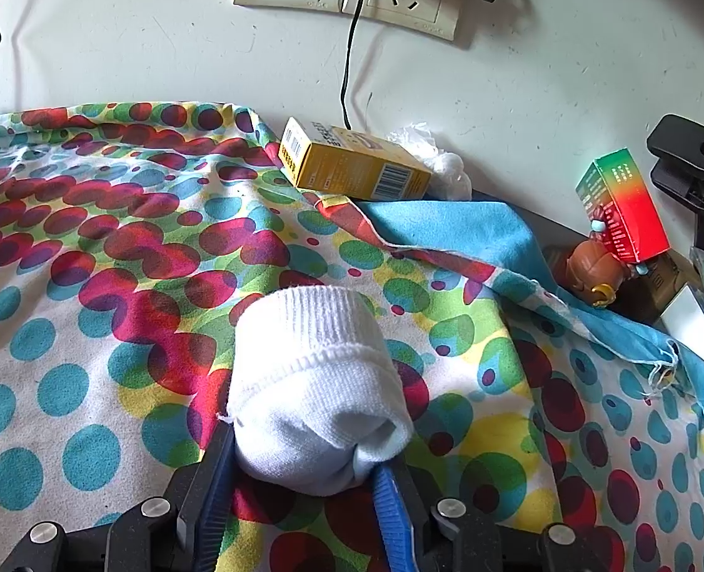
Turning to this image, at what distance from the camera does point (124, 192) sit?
215 millimetres

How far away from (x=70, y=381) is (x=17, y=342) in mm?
40

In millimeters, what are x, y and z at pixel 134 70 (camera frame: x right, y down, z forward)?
(-187, -207, 273)

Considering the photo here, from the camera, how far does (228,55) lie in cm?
26.8

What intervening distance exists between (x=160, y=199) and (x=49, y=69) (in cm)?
26.2

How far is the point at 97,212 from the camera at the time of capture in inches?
7.72

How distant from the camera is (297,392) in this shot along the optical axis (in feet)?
0.265

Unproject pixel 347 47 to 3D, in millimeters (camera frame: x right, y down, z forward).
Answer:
(3, -187, 260)

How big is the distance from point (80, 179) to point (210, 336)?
18.5cm

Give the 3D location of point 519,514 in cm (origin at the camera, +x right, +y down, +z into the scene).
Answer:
(5.6, 6.9, 9.8)

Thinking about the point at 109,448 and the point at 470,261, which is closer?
the point at 109,448

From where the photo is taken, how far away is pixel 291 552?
0.093 meters

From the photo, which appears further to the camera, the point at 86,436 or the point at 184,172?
the point at 184,172

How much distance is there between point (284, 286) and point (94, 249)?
10.8 centimetres

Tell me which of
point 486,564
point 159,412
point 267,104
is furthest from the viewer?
point 267,104

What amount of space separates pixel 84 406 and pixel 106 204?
14.5cm

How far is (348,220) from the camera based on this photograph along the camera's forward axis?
213 mm

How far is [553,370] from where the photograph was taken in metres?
0.176

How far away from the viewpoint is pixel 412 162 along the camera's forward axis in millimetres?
241

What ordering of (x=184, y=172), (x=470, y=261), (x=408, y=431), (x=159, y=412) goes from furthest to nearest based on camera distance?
(x=184, y=172), (x=470, y=261), (x=159, y=412), (x=408, y=431)

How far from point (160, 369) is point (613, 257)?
26.6cm

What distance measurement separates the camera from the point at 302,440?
0.275ft

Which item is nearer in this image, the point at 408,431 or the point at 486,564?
the point at 486,564
